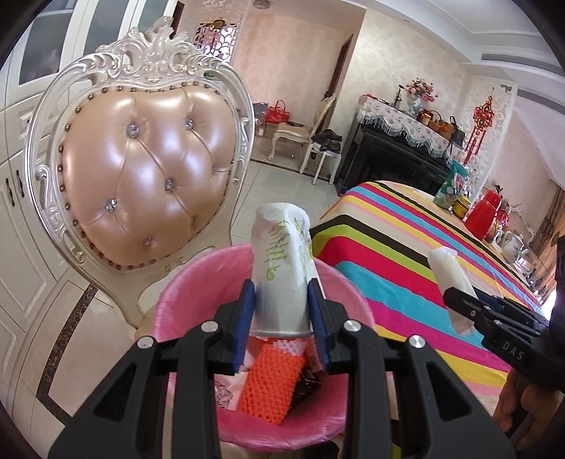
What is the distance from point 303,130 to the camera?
274.6 centimetres

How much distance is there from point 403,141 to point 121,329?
3.03m

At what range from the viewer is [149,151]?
0.31 metres

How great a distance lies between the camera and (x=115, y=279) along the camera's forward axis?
13.68 inches

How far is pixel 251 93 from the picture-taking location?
342.7 cm

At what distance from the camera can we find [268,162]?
9.019 feet

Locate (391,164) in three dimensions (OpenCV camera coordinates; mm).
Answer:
(1325, -814, 2290)

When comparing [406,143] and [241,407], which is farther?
[406,143]

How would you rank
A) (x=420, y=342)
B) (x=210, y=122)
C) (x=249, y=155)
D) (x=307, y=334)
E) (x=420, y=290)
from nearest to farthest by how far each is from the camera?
(x=420, y=342)
(x=307, y=334)
(x=420, y=290)
(x=210, y=122)
(x=249, y=155)

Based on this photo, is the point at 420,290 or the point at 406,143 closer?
the point at 420,290

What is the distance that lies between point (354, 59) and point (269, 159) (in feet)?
5.84

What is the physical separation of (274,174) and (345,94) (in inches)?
53.59

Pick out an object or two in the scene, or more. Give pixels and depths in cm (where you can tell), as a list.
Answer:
- red thermos (484, 215)
- orange foam net (272, 385)
- pink-lined trash bin (184, 282): 21.6 cm
- snack bag (453, 184): 74.7 cm

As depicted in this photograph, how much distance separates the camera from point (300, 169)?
280.5cm

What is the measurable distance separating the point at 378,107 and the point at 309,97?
6.053ft

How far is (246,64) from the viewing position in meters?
3.08

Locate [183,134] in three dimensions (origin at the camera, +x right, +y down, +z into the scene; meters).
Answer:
(-0.189, -0.188, 0.359)

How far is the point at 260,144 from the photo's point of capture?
329.2 cm
